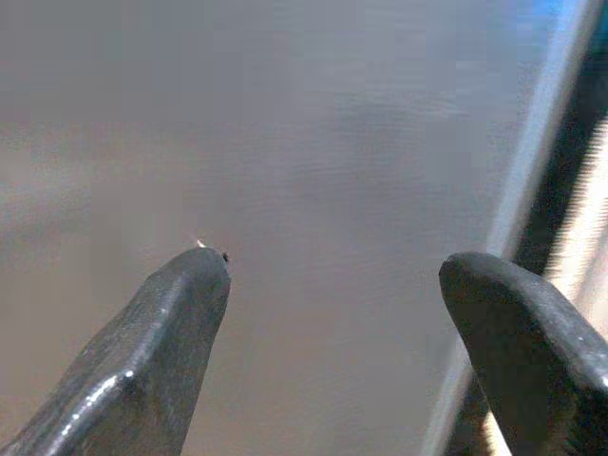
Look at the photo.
sensor-to-spot at pixel <480, 272> distance (millimeters) ... 85
the spot at pixel <500, 290> farther than the spot at pixel <62, 410> by (millimeters) ... 23
the spot at pixel <495, 405> to the spot at pixel <500, 290> straight line (millimeters) ... 24
sensor-to-spot at pixel <108, 346> distance (millimeters) ... 62
camera depth of the spot at pixel <184, 403> (millimeters) ... 73
viewer distance to the spot at pixel <199, 313> (millimeters) ... 79
the spot at pixel <495, 405> camera depth (millimeters) ... 80
